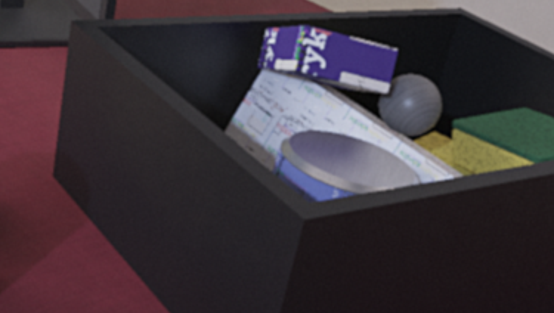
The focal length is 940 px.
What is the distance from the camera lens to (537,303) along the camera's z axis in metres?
0.628

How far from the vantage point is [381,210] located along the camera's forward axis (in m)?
0.481

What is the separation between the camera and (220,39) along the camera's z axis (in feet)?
2.265

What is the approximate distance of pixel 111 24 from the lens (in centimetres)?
63.2

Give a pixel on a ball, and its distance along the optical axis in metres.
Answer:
(411, 105), 0.652 metres

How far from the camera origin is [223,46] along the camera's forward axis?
2.282 ft

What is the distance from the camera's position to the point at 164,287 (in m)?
0.561

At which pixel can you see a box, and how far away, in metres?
(328, 58), 0.622 metres

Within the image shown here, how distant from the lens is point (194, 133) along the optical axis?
1.696 ft

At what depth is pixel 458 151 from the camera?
72.8 centimetres
